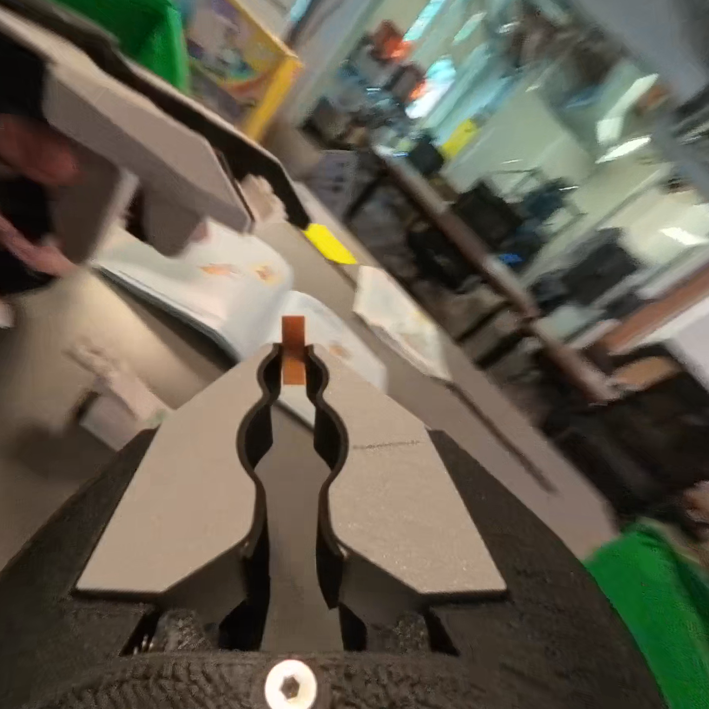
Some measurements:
(1) Please verify whether the lens is less than 100 centimetres from the surface at (609, 385). True or false?
Solution: false
(2) Please verify whether the lens is less than 20 centimetres from the surface at (305, 311). True or false?
Solution: false
(3) Please verify whether the lens is less than 30 centimetres from the surface at (269, 206). True or false?
Solution: true
(4) Please verify whether the lens is less than 30 centimetres from the surface at (263, 75). True or false?
Solution: false
(5) Please verify whether the lens is less than 200 centimetres from the surface at (687, 514). True or false?
Solution: false
(6) Please verify whether the lens is less than 10 centimetres from the surface at (74, 332). True or false?
Solution: false
(7) What's the camera depth reading for the surface at (10, 379)? Answer in a sentence.
Solution: I'd estimate 17 centimetres.
(8) Distance of the surface at (263, 75) relative to the surface at (687, 514)? Tell me briefly.
Solution: About 352 centimetres, straight-line.
